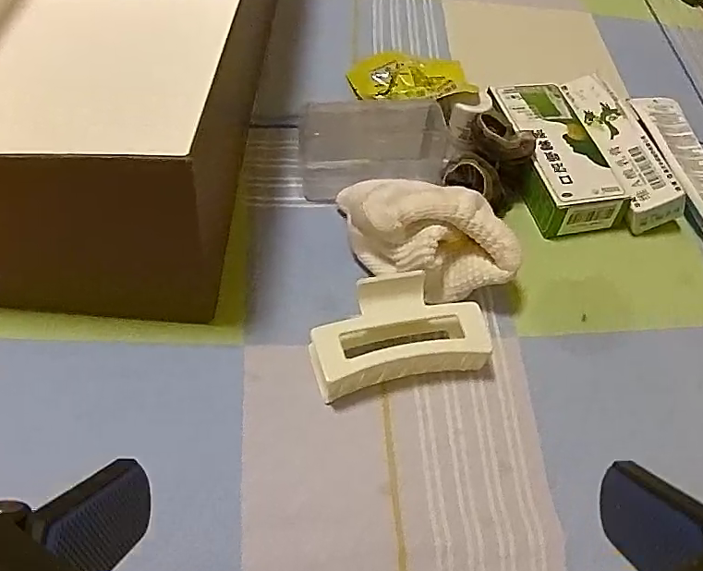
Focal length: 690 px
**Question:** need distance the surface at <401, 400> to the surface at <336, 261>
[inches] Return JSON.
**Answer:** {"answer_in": 3.7}

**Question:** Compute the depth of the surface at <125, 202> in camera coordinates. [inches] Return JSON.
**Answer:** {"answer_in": 11.1}

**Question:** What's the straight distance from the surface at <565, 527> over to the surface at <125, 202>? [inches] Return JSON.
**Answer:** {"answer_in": 9.7}

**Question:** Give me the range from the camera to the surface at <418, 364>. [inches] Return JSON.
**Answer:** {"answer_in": 13.1}

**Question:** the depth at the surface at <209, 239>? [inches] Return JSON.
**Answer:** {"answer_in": 12.7}

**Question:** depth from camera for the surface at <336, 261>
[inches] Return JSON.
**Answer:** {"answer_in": 15.3}

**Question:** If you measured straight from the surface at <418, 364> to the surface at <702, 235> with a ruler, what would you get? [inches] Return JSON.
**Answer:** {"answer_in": 9.4}

